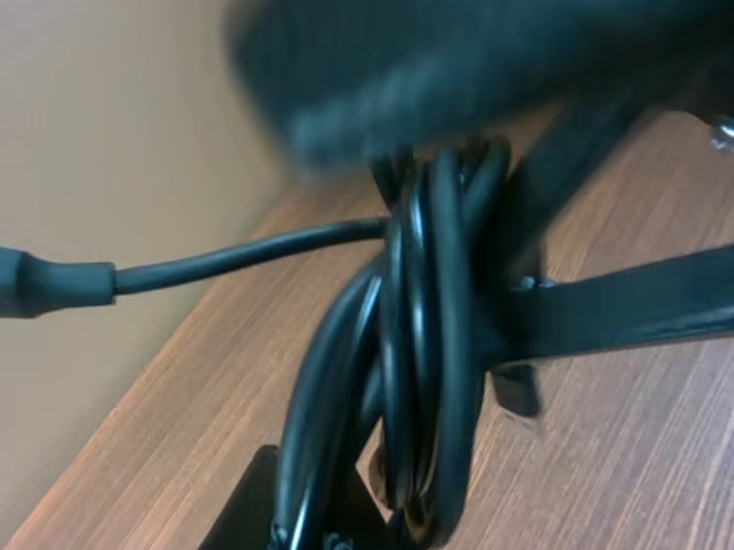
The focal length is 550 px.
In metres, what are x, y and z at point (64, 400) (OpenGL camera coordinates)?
(-0.319, -0.132, -0.537)

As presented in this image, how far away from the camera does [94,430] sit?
1.825 ft

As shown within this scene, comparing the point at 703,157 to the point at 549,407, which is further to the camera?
the point at 703,157

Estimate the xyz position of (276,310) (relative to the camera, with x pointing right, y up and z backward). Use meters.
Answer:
(-0.098, -0.038, -0.576)

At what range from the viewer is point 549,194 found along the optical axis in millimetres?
89

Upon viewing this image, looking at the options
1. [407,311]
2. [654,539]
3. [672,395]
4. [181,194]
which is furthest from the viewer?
[181,194]

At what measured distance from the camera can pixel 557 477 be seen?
0.370 metres

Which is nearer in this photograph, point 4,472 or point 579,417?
point 579,417

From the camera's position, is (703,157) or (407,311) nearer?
(407,311)

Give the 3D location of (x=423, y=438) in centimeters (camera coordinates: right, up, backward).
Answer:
(0.9, -2.6, -8.6)

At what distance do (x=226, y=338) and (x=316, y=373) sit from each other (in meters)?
0.516

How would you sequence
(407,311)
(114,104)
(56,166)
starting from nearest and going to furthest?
(407,311) < (56,166) < (114,104)

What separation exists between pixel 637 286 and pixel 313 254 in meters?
0.542

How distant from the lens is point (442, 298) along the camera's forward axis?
8.3 centimetres

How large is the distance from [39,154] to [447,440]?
528 millimetres

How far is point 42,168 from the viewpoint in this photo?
1.588 ft

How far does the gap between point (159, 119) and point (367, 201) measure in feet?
0.821

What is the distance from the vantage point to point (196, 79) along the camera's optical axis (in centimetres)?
59.9

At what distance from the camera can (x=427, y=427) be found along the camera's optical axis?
85 millimetres

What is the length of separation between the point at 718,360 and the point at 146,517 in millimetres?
464

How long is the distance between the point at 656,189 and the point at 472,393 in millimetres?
487

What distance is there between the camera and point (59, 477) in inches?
20.90

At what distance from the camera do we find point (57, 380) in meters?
0.528
